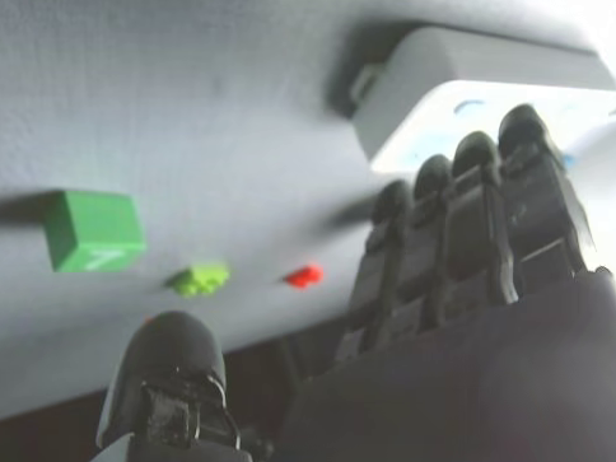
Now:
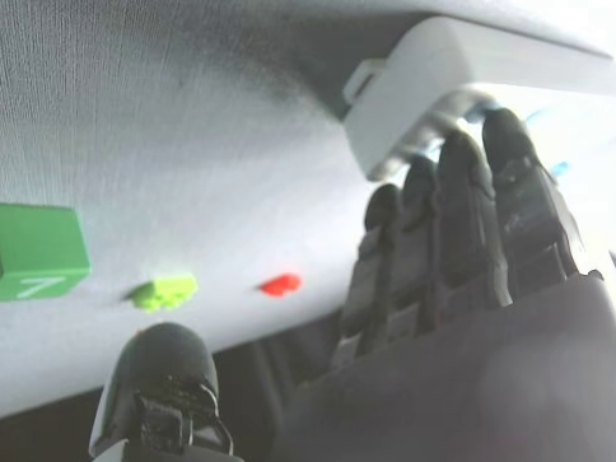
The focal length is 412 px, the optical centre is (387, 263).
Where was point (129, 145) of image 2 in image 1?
[176, 140]
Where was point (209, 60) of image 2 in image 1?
[239, 69]
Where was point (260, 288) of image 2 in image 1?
[285, 279]
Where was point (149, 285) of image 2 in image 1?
[188, 271]
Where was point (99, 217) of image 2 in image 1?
[149, 203]
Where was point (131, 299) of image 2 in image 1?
[172, 284]
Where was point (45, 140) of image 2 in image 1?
[112, 136]
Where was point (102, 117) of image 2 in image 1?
[156, 117]
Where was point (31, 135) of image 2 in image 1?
[102, 132]
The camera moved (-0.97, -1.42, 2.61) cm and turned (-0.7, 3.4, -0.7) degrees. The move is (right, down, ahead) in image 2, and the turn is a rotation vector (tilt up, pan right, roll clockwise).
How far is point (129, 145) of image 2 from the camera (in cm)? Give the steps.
Same point in image 1: (176, 140)
Lens distortion: small
Corrected for the turn = (176, 140) rotated by (0.7, -3.4, 0.7) degrees = (145, 127)
Parallax in y = 127 - 145 = -18 px
Pixels from centre = 127 - 263 = -136 px
Depth = (focal length × move down - pixels from centre × move ahead) / parallax = (412 × (-1.42) - (-136) × 2.61) / (-18) = (-585.04 - (-354.96)) / (-18) = -230.08 / (-18) = 12.8 cm
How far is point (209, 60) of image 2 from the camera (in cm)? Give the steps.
Same point in image 1: (239, 69)
Lens distortion: small
Corrected for the turn = (239, 69) rotated by (0.7, -3.4, 0.7) degrees = (212, 56)
Parallax in y = 56 - 60 = -4 px, too small to triangulate
Depth ≈ 11.7 cm
